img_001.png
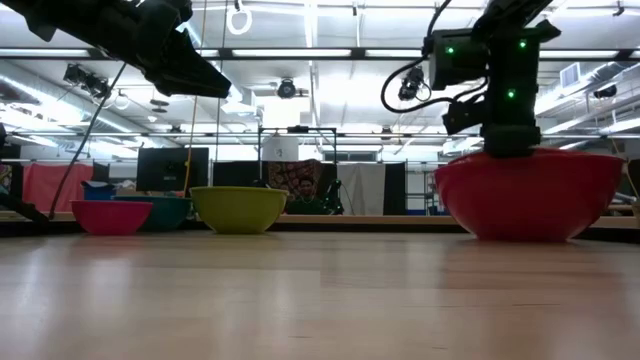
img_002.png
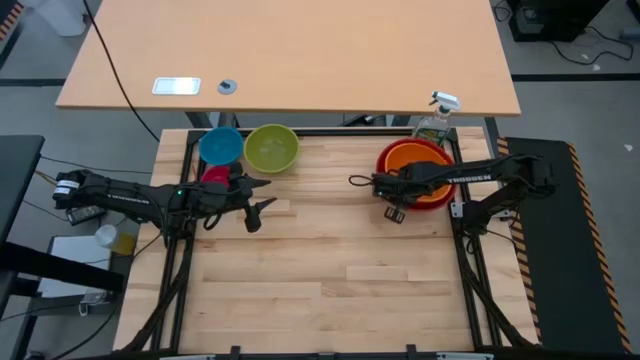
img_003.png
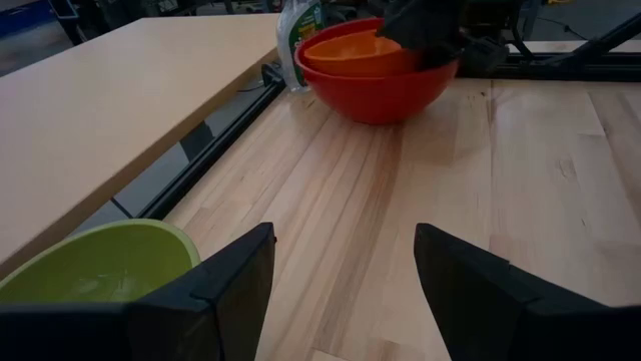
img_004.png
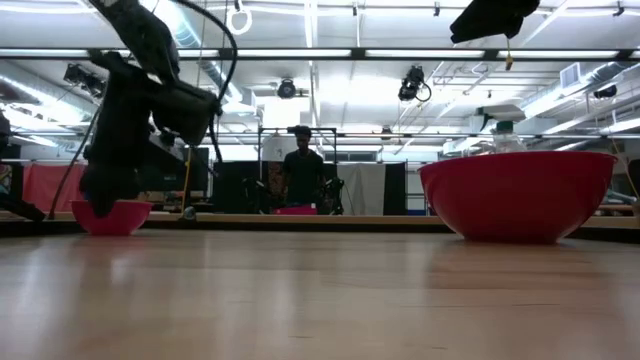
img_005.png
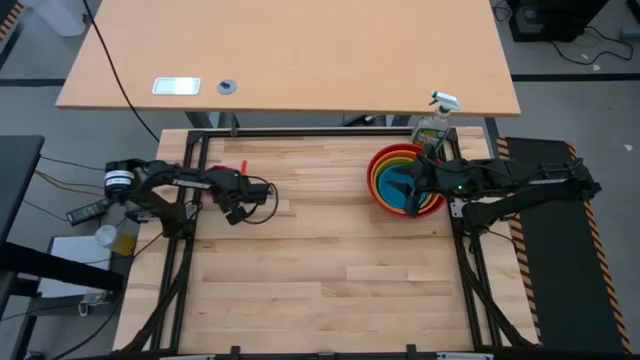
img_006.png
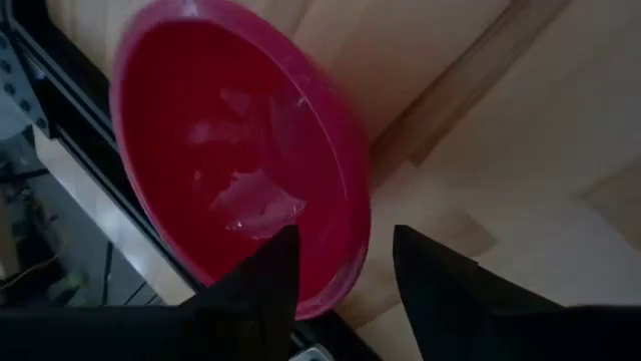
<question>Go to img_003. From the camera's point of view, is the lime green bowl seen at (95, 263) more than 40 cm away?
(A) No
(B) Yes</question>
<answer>(A)</answer>
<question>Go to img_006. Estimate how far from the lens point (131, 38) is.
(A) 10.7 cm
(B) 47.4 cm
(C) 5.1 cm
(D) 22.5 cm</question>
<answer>(A)</answer>
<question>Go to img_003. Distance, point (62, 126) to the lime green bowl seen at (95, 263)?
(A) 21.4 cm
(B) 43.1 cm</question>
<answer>(B)</answer>
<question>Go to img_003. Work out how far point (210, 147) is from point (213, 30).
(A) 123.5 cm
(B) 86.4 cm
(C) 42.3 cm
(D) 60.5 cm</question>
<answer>(D)</answer>
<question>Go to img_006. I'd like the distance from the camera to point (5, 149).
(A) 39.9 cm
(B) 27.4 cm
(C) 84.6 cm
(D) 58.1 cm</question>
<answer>(A)</answer>
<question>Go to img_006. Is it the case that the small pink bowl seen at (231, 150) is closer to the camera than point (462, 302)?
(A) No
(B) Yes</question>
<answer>(A)</answer>
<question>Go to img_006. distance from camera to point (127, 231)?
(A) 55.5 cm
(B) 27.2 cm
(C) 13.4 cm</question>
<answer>(B)</answer>
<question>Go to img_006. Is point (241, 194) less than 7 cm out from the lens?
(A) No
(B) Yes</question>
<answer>(A)</answer>
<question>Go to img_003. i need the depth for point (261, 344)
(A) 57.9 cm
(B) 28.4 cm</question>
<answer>(B)</answer>
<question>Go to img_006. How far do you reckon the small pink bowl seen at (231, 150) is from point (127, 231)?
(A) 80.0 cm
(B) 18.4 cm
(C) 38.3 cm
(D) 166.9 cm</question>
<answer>(B)</answer>
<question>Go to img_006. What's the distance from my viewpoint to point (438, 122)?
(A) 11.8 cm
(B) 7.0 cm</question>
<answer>(A)</answer>
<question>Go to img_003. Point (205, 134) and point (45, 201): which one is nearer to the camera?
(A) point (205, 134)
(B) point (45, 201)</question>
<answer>(B)</answer>
